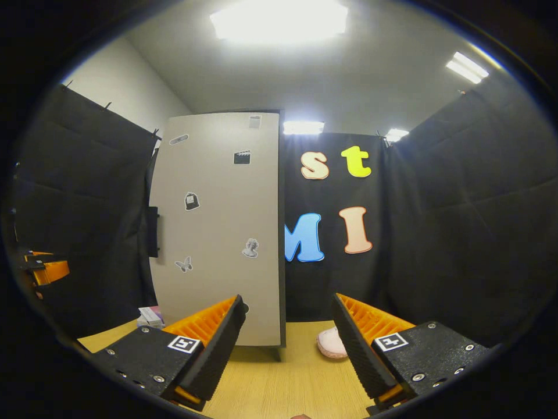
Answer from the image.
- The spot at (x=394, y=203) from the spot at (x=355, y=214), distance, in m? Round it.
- 0.26m.
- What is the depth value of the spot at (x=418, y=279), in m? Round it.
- 0.66m.
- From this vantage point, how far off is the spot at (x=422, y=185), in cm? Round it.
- 75cm.
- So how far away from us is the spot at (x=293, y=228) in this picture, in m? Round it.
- 1.02m.
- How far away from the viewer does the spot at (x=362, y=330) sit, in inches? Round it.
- 3in.
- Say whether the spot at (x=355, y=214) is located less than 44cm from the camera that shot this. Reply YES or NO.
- NO.
